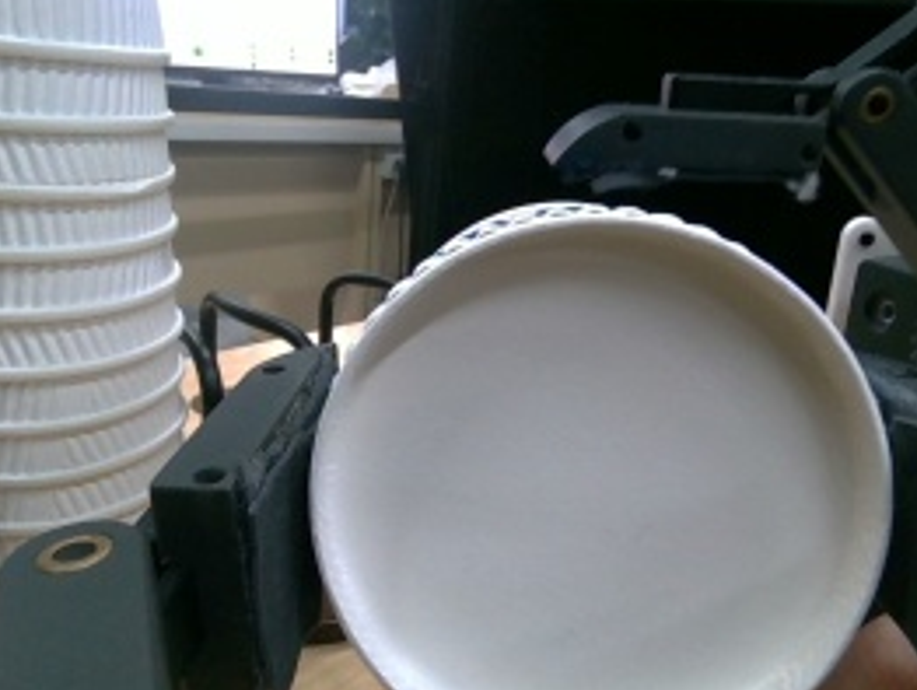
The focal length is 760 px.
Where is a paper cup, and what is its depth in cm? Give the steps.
Location: (603, 467)
Opposite edges: (347, 367), (858, 622)
Apparent span = √((858 − 347)² + (622 − 367)²) = 571 px
True span ≈ 6.3 cm
Depth = focal length × true span / apparent span = 760 × 6.3 / 571 = 8.4 cm
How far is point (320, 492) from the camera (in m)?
0.085
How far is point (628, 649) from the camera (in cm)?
8.6
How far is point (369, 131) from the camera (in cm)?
187.6
